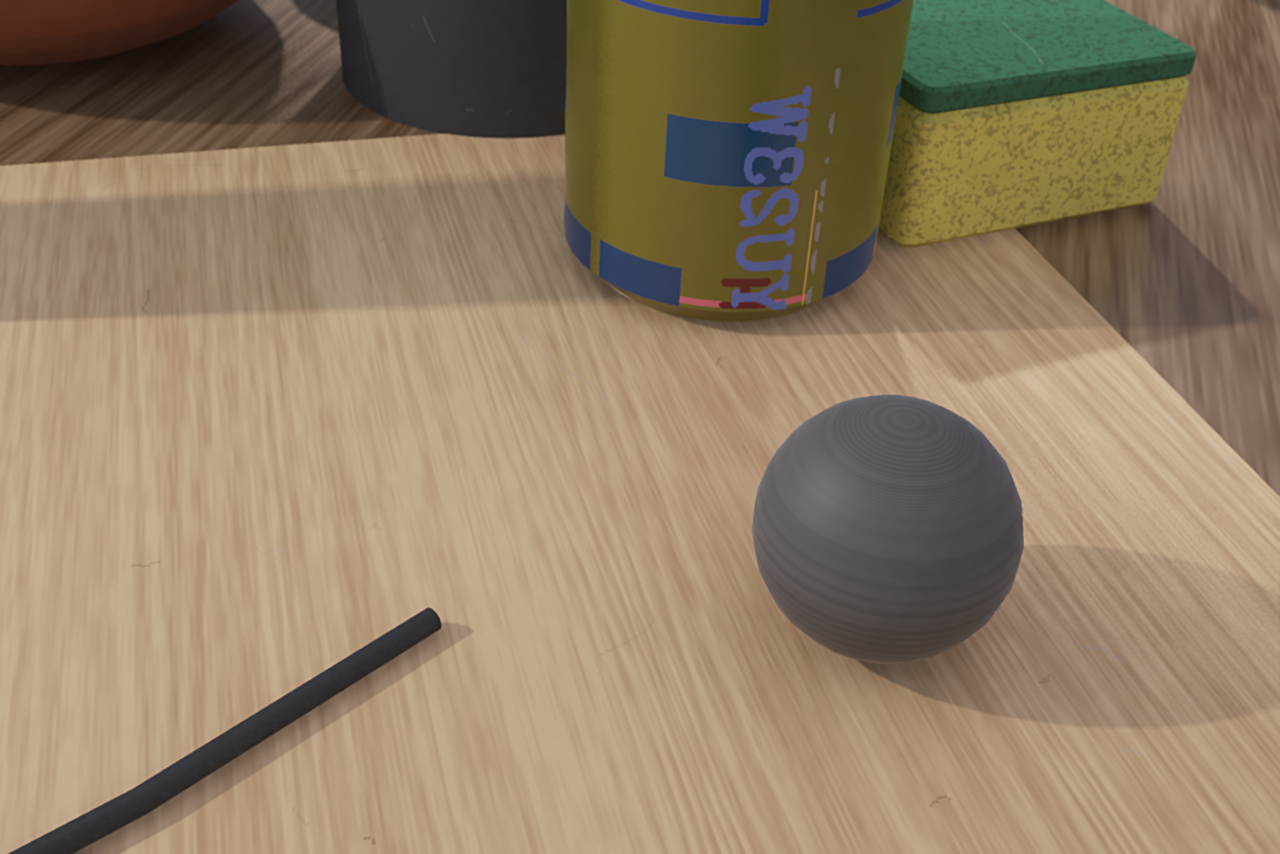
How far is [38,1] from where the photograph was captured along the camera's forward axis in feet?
1.130

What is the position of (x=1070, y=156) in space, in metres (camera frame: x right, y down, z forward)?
(0.098, -0.061, 0.331)

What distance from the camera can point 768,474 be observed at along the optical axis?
0.214 metres

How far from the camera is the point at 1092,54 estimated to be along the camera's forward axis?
32.5 cm

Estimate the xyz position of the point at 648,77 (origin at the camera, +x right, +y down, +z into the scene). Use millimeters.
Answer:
(2, -64, 269)

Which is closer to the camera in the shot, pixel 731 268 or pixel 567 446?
pixel 567 446

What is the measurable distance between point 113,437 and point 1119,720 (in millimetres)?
176

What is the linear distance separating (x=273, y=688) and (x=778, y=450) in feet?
0.269

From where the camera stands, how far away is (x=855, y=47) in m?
0.267

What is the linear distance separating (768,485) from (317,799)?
76mm

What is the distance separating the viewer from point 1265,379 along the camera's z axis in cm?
29.2

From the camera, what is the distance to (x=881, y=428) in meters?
0.204

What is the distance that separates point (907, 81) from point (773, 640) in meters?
0.142

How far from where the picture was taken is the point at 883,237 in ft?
1.094

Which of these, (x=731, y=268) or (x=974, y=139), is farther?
(x=974, y=139)

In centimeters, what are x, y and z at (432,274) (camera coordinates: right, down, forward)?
(-4.4, -3.3, 31.1)

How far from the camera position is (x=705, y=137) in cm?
27.1

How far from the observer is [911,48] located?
0.323m

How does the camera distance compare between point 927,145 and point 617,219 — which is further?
point 927,145

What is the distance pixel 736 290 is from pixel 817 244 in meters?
0.018

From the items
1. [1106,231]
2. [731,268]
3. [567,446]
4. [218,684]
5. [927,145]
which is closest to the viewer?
[218,684]

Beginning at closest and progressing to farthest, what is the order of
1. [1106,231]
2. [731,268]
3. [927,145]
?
[731,268]
[927,145]
[1106,231]

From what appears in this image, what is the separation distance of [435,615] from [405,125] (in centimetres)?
18.6
